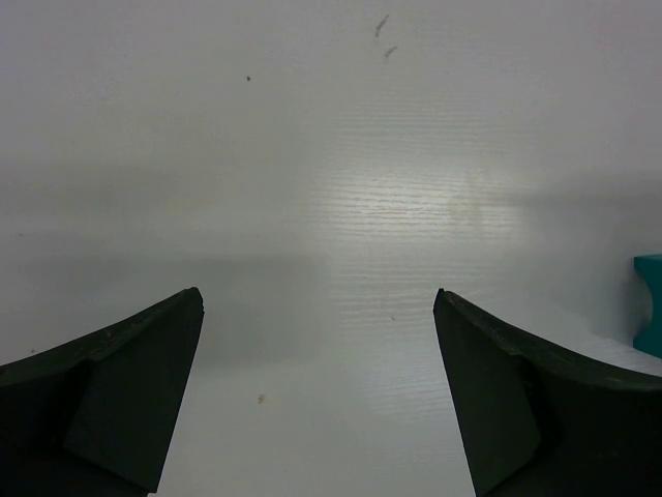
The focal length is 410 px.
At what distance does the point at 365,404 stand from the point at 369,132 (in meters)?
0.190

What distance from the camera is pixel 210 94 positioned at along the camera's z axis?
0.824ft

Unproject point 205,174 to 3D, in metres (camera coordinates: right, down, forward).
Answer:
(-0.082, -0.047, 0.255)

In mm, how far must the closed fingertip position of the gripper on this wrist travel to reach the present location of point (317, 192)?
132

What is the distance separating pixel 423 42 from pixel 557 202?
15.0 cm

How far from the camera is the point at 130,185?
0.816ft

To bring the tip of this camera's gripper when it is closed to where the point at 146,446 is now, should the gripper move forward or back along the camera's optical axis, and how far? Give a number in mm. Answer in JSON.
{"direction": "back", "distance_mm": 43}

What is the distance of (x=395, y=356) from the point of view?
0.948ft

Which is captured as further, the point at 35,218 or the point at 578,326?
the point at 578,326

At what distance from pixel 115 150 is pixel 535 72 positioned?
28.7 centimetres

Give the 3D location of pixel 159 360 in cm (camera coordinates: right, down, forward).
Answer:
(-4.9, 3.2, 11.4)

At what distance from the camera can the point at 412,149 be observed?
0.276 meters

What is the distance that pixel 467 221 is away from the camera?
0.288 m

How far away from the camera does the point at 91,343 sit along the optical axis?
0.306 ft

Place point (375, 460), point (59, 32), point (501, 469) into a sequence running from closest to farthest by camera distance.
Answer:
point (501, 469) → point (59, 32) → point (375, 460)

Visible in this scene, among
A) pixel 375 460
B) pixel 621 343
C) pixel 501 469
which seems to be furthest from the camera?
pixel 621 343

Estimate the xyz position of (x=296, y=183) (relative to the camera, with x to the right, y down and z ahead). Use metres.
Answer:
(-0.025, -0.043, 0.265)

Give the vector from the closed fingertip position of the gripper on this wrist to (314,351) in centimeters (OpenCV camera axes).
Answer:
(-0.7, 5.2, 12.9)

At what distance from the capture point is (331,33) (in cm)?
26.0

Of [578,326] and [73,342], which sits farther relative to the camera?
[578,326]

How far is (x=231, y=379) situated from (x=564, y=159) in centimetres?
28.4

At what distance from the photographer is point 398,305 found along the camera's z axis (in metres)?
0.285

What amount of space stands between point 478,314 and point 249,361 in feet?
0.634

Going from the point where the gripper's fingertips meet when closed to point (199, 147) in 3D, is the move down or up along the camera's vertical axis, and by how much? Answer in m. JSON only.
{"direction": "up", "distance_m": 0.082}

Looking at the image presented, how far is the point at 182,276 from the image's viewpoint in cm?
25.9

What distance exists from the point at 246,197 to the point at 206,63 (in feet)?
0.280

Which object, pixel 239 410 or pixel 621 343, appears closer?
pixel 239 410
